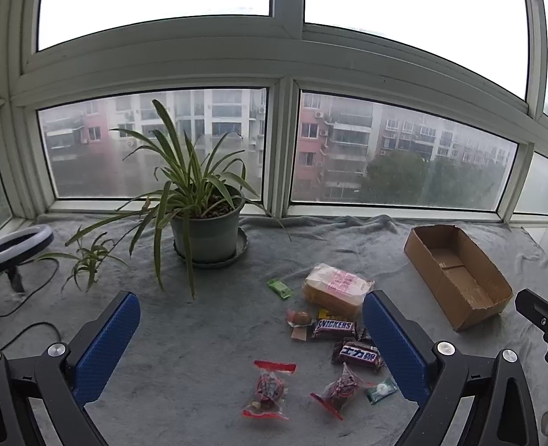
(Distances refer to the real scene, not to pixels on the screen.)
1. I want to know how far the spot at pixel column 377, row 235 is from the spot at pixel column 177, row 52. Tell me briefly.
Best guess: 592 millimetres.
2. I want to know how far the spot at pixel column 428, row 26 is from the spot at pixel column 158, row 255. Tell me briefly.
Best guess: 776 millimetres.
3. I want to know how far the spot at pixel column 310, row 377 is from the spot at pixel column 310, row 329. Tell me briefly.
Best guess: 83 millimetres.
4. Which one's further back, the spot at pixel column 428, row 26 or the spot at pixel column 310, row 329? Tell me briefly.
The spot at pixel column 428, row 26 is further away.
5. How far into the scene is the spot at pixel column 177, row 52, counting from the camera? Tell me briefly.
399 millimetres.
